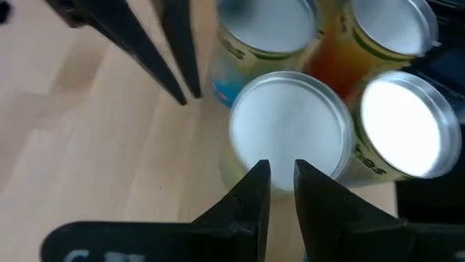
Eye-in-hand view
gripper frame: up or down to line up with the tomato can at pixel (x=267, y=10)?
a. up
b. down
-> a. up
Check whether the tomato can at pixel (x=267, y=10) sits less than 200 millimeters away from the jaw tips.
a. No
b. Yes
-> b. Yes
